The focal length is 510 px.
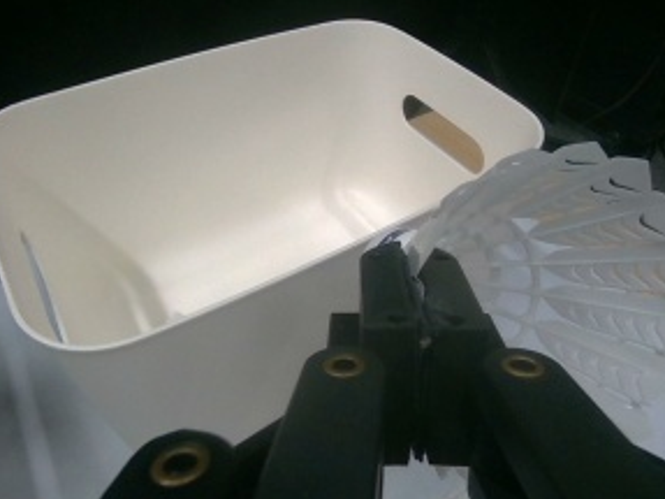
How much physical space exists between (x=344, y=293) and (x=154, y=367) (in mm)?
83

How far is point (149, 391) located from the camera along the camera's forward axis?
0.20 m

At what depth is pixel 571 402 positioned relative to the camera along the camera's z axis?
63 millimetres

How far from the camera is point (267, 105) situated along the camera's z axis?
0.36 meters

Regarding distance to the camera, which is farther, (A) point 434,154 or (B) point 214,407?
(A) point 434,154

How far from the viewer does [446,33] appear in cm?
147.2

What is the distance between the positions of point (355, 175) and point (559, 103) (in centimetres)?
123.9

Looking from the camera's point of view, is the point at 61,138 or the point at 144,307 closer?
the point at 61,138

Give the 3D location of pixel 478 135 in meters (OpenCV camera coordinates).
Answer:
(0.090, -0.070, 0.307)

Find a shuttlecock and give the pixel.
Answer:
(571, 261)

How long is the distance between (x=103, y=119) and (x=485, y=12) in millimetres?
1328

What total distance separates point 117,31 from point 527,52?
104.8 cm

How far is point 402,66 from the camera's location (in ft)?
1.14

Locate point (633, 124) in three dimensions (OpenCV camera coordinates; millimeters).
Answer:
(870, -361, 1416)

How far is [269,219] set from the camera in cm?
41.5

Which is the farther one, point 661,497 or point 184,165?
point 184,165

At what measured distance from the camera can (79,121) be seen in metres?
0.29

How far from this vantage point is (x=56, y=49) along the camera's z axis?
1088 mm
